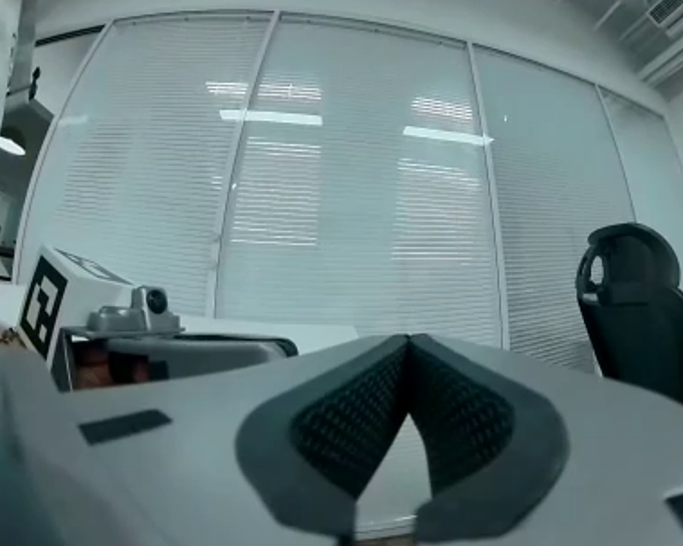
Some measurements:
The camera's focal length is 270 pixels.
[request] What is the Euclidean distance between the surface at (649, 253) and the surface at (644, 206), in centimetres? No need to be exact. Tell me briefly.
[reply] As the crow flies, the surface at (649, 253) to the surface at (644, 206) is 157 cm.
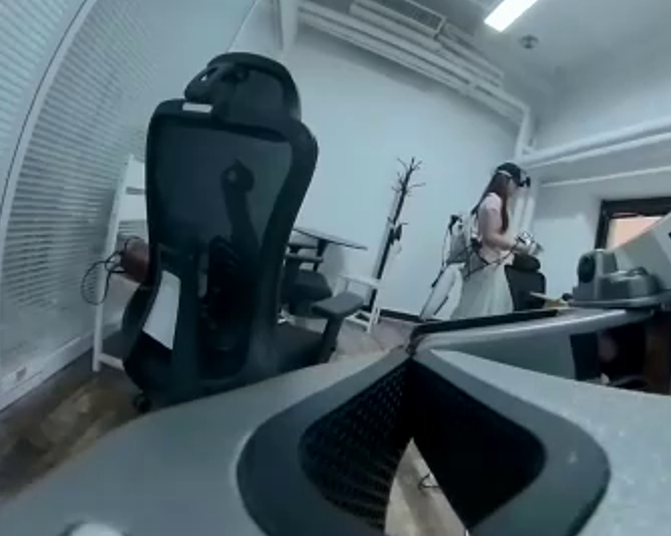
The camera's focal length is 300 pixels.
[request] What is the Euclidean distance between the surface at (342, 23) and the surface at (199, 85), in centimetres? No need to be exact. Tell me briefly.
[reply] As the crow flies, the surface at (342, 23) to the surface at (199, 85) is 290 cm.
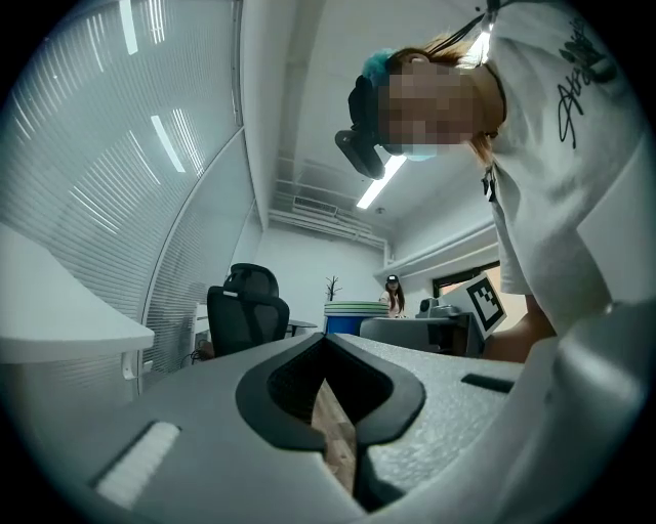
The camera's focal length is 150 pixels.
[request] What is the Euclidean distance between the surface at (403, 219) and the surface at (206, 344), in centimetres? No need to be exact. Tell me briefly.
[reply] As the crow flies, the surface at (403, 219) to the surface at (206, 344) is 434 cm.
